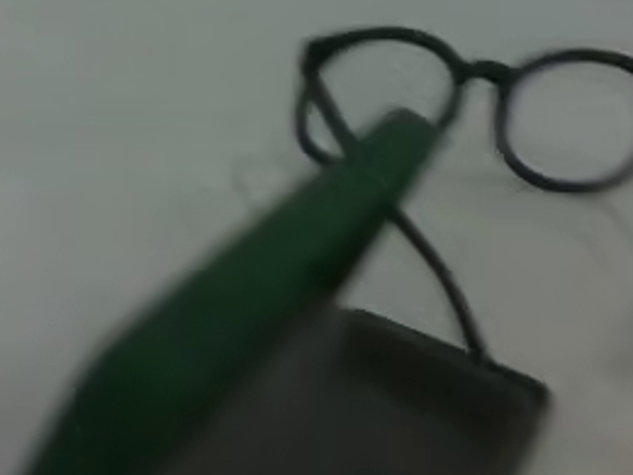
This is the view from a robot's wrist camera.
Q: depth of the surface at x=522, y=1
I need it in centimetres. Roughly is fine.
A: 75 centimetres
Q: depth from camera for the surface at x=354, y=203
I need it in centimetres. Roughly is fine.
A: 33 centimetres
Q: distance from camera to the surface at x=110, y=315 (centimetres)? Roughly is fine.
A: 42 centimetres
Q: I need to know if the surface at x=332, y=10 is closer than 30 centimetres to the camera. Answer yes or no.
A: No
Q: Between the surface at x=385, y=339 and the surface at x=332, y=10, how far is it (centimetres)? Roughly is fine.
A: 30 centimetres
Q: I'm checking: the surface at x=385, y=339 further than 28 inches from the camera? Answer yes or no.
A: No
